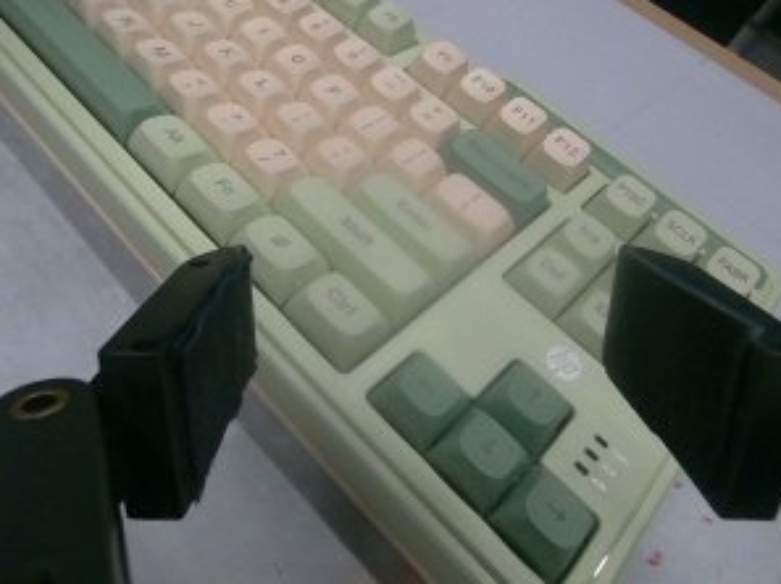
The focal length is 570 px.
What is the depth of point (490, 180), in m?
0.179
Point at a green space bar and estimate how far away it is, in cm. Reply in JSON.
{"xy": [106, 85], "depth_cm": 16.9}
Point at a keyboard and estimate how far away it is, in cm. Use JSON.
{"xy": [240, 96], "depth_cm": 18.3}
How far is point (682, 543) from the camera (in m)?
0.158
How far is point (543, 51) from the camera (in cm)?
32.1
